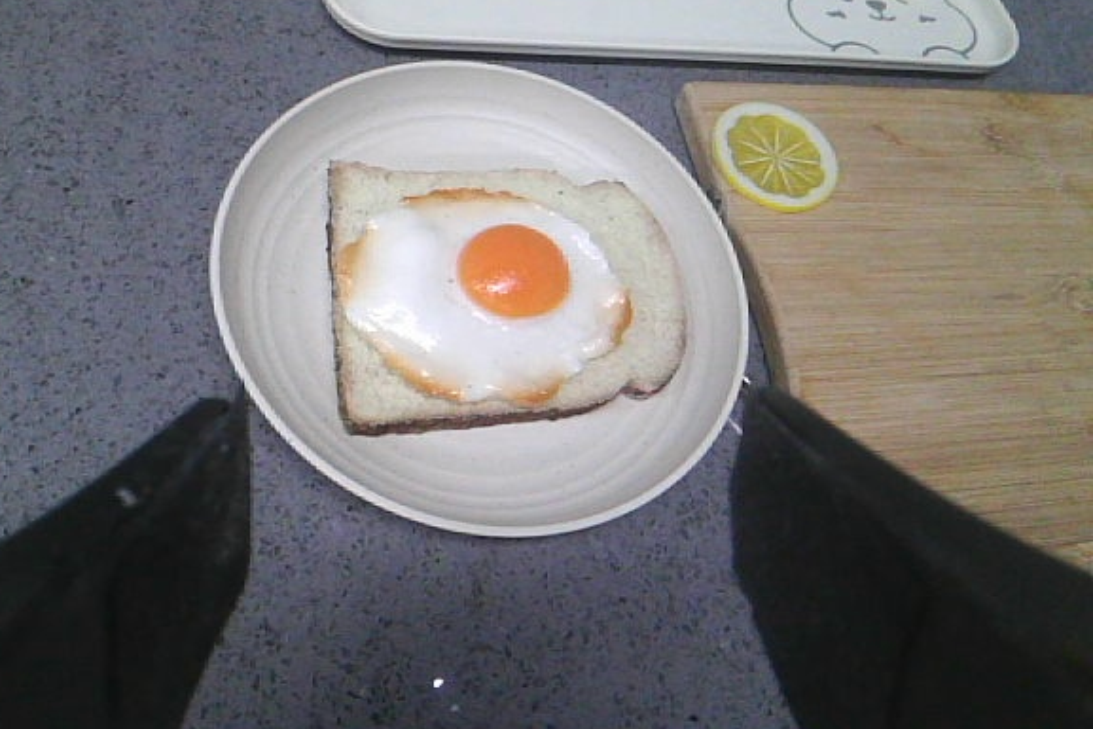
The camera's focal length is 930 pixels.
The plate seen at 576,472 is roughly 7.7 in across.
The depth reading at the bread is 12.2 in.
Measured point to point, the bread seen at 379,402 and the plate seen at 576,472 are 2.9 in apart.
